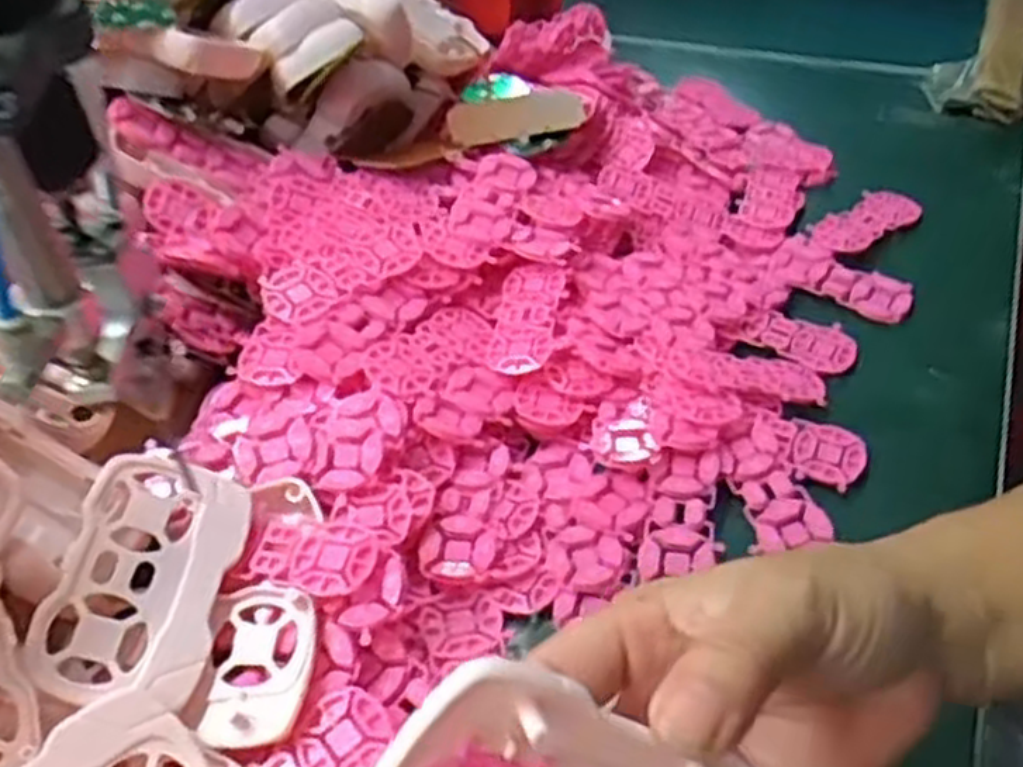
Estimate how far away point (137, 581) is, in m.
0.343
